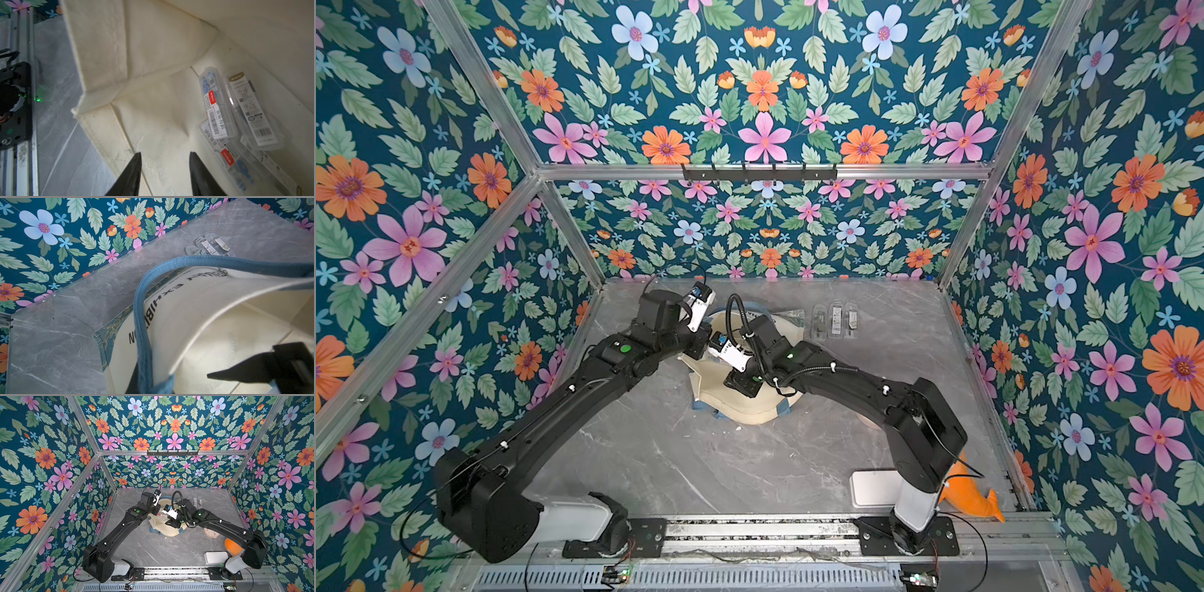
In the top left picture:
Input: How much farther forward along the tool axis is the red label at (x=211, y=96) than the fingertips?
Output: about 3.8 in
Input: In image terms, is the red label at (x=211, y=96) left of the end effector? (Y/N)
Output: N
